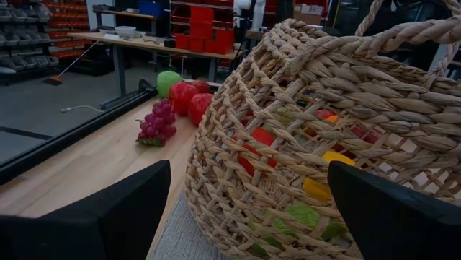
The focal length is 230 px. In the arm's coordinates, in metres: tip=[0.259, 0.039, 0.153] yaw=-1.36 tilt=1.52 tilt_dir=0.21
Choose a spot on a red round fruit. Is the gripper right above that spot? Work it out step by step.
Red round fruit: pixel (200, 101)
Spot straight below the gripper: below the picture
Error right in the picture ≈ -0.075 m
Error up in the picture ≈ 0.425 m
Picture right, in the arm's axes = (cos(yaw), sin(yaw)) = (cos(-1.36), sin(-1.36)) = (0.209, -0.978)
Picture up, in the arm's axes = (-sin(yaw), cos(yaw)) = (0.978, 0.209)
Move = error right * picture right + error up * picture up = -0.075 * (0.209, -0.978) + 0.425 * (0.978, 0.209) = (0.400, 0.162) m
Goal = tip + move = (0.259, 0.039) + (0.400, 0.162) = (0.659, 0.201) m
Length of the move = sqrt(0.400^2 + 0.162^2) = 0.432 m
Lined up (within 0.02 m)? 0.432 >= 0.02, so no
